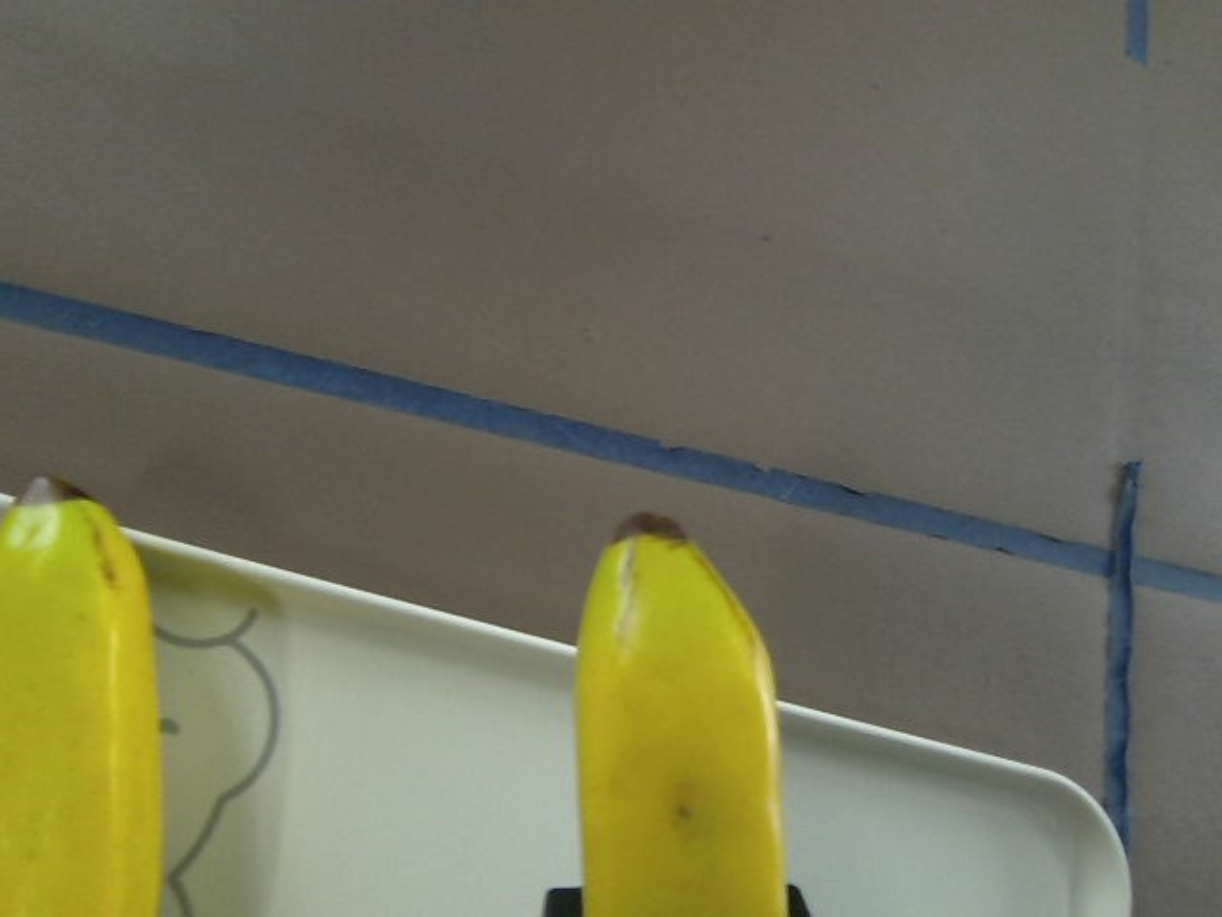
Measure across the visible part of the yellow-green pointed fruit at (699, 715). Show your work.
Real span ≈ 3.0 cm
Opposite edges: (576, 720), (773, 713)
Span in pixels = √((773 − 576)² + (720 − 713)²) = 197 px
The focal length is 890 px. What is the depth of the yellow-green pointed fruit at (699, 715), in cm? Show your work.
Distance from the camera = focal length × real span ÷ span in pixels = 890 × 3.0 ÷ 197 = 13.6 cm
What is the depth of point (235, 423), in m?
0.243
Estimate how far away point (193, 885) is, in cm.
21.7
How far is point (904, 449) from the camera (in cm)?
29.1
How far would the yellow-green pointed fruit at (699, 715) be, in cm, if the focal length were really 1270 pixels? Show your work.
Distance from the camera = focal length × real span ÷ span in pixels = 1270 × 3.0 ÷ 197 = 19.3 cm
